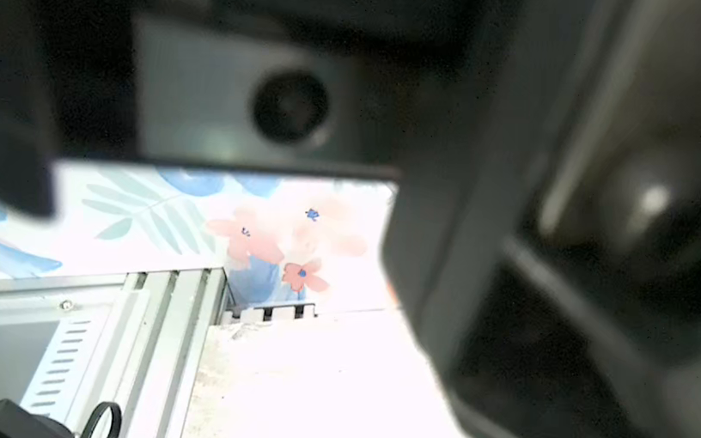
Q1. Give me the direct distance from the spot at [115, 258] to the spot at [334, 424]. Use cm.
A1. 28.7

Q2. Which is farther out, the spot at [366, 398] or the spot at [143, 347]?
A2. spot at [143, 347]

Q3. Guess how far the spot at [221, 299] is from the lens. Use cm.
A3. 61.2

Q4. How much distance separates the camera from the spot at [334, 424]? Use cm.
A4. 46.0

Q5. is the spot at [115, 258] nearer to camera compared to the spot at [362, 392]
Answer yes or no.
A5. No

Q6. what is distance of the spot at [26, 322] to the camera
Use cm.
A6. 60.7

